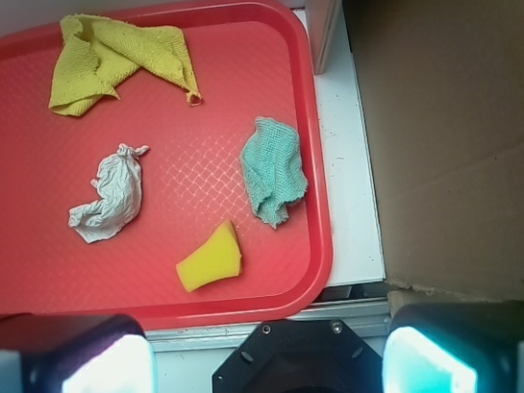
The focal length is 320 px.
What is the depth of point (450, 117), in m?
0.17
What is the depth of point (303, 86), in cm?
28.4
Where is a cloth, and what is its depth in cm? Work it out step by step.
Pixel: (106, 49)
Edge pixels: (55, 67), (189, 54)
Size in the image = sqrt((189 - 55)^2 + (67 - 54)^2) = 135 px
Real size ≈ 12.2 cm
Distance from the camera = focal length * real size / size in the image = 320 * 12.2 / 135 = 28.9 cm
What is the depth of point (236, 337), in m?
0.27
